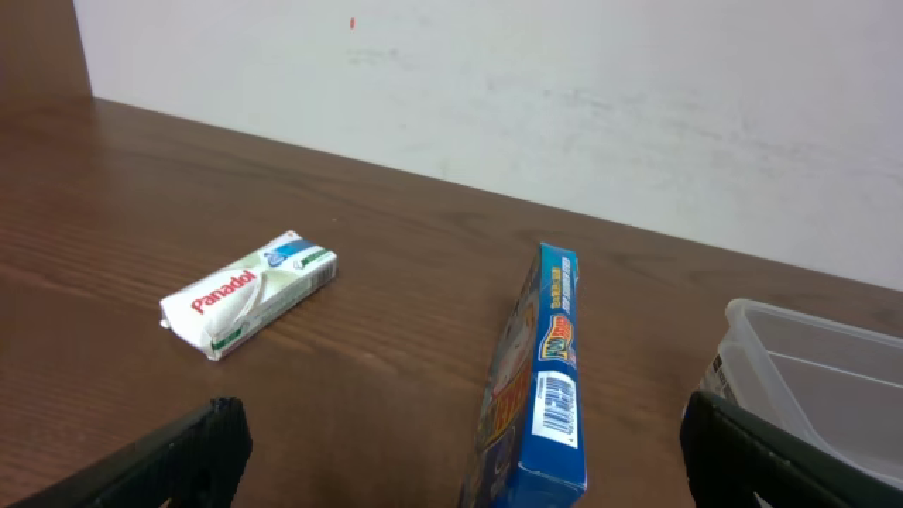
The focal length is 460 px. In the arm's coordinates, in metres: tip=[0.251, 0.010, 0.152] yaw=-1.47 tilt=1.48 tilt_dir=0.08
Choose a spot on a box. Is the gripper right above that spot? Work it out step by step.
Box: at (528, 459)
Going straight down, the gripper lands: below the picture
Error right in the picture: about 0.041 m
Error up in the picture: about 0.035 m
Picture right, in the arm's axes = (cos(yaw), sin(yaw)) = (cos(-1.47), sin(-1.47)) = (0.101, -0.995)
Picture up, in the arm's axes = (-sin(yaw), cos(yaw)) = (0.995, 0.101)
Move = error right * picture right + error up * picture up = 0.041 * (0.101, -0.995) + 0.035 * (0.995, 0.101) = (0.039, -0.037) m
New position = tip + move = (0.251, 0.010) + (0.039, -0.037) = (0.290, -0.027) m
Length of the move = sqrt(0.039^2 + (-0.037)^2) = 0.054 m
Lined up (within 0.02 m)? 0.054 >= 0.02, so no
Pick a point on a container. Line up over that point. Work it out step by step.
Container: at (807, 369)
Going straight down, the gripper lands: below the picture
Error right in the picture: about 0.272 m
Error up in the picture: about 0.161 m
Picture right, in the arm's axes = (cos(yaw), sin(yaw)) = (cos(-1.47), sin(-1.47)) = (0.101, -0.995)
Picture up, in the arm's axes = (-sin(yaw), cos(yaw)) = (0.995, 0.101)
Move = error right * picture right + error up * picture up = 0.272 * (0.101, -0.995) + 0.161 * (0.995, 0.101) = (0.188, -0.254) m
New position = tip + move = (0.251, 0.010) + (0.188, -0.254) = (0.439, -0.244) m
Length of the move = sqrt(0.188^2 + (-0.254)^2) = 0.316 m
Lined up already (within 0.02 m)? 0.316 >= 0.02, so no
